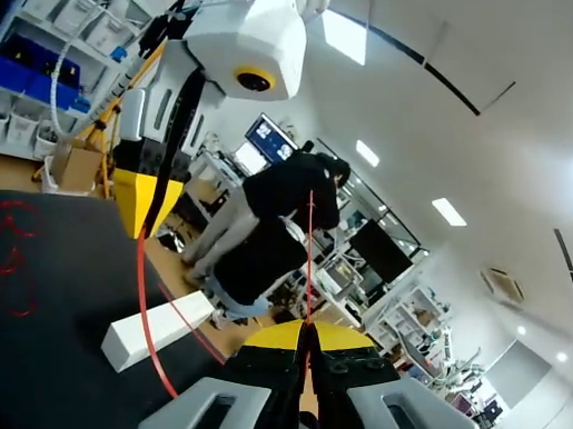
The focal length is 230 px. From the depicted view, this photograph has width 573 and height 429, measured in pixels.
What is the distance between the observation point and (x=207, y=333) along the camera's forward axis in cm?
150.9

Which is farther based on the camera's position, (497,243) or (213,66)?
(497,243)

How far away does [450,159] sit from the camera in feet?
6.981

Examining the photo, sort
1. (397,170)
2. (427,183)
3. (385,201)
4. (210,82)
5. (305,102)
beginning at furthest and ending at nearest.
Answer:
(385,201), (305,102), (397,170), (427,183), (210,82)

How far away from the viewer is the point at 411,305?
3.952 metres

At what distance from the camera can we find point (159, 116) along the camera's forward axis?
0.391 feet

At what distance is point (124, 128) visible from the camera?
0.110 m

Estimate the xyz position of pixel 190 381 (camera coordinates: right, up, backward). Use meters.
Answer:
(-0.229, -0.374, -0.400)

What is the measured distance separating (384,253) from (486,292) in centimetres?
367.5

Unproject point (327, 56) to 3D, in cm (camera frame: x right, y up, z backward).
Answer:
(49.2, 211.8, -257.3)

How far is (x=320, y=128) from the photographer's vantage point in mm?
5689

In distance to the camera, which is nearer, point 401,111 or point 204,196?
point 401,111

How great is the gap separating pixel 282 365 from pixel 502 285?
4.612 meters

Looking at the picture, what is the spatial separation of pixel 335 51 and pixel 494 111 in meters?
1.993

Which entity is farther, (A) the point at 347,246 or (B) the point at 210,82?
(A) the point at 347,246

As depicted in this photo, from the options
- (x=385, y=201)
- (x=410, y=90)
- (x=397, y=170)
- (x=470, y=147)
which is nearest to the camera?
(x=470, y=147)

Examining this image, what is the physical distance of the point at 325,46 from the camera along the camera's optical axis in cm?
237.2

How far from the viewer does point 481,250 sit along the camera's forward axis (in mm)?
2793

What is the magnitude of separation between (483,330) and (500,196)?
388.0cm

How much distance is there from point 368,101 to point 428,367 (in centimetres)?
376.4

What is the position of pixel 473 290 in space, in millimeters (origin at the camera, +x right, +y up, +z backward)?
(3926, -1616, -3609)

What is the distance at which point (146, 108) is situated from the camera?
4.24 inches

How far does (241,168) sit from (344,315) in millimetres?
1775
